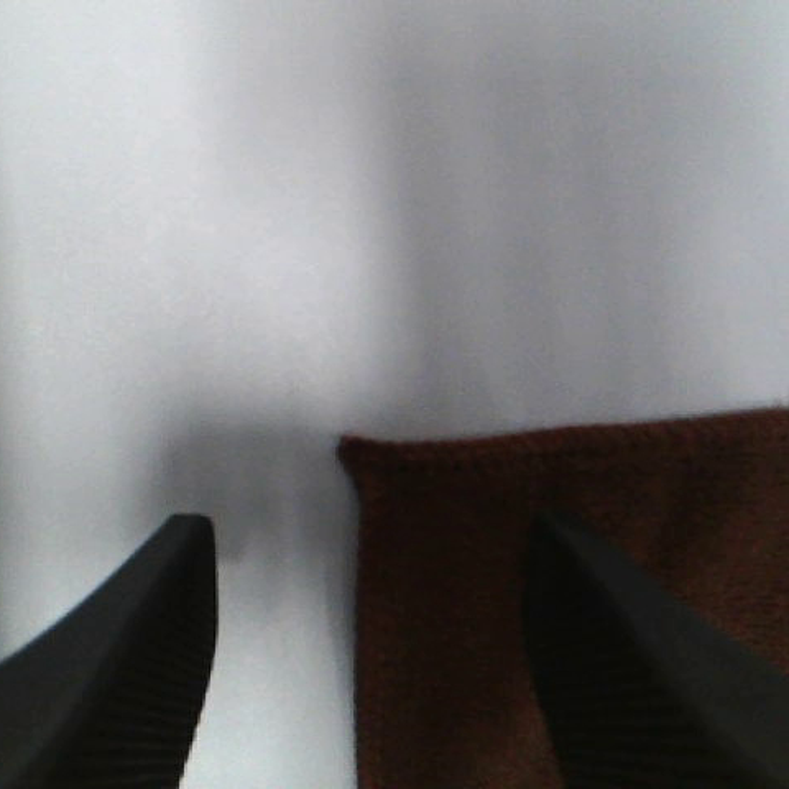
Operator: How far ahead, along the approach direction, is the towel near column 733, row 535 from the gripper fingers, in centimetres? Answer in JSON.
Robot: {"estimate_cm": 1.2}
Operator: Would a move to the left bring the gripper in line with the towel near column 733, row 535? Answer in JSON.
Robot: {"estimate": false}
